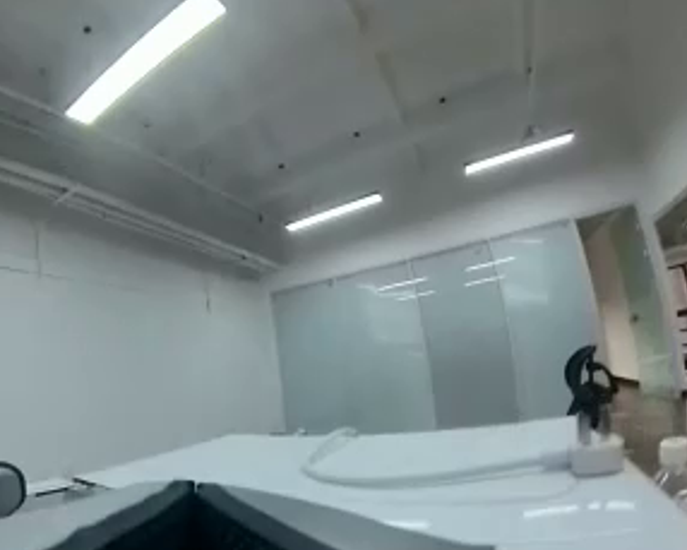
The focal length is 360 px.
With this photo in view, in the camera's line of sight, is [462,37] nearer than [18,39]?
No

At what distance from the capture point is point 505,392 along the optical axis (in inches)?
168.52

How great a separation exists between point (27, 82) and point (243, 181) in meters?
2.84

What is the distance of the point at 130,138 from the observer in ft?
10.11

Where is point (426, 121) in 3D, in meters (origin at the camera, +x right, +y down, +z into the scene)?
(0.964, -1.652, 4.080)

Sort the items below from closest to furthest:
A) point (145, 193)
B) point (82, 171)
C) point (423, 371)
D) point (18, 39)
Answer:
point (18, 39)
point (82, 171)
point (145, 193)
point (423, 371)

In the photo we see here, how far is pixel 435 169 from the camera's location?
16.381 feet

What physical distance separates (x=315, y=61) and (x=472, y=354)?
3.54 m

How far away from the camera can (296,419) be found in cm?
502.6

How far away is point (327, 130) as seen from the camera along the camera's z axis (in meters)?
4.00

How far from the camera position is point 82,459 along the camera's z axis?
2136 mm

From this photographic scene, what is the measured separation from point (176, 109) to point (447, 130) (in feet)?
9.70

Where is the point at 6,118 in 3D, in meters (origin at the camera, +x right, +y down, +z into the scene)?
(-2.277, -1.249, 1.739)

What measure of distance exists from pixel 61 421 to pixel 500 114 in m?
5.38

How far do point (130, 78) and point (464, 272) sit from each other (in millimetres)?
4129

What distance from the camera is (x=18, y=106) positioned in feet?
6.01

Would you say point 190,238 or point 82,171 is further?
point 190,238

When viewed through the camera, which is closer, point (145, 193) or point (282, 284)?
point (145, 193)

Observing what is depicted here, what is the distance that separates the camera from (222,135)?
11.679 feet

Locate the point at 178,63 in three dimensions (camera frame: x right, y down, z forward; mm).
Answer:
(-1184, -1762, 2523)

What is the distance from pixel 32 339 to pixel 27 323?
0.471ft

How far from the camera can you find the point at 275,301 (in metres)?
5.47

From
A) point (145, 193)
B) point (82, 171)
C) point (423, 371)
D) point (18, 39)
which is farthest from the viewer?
point (423, 371)
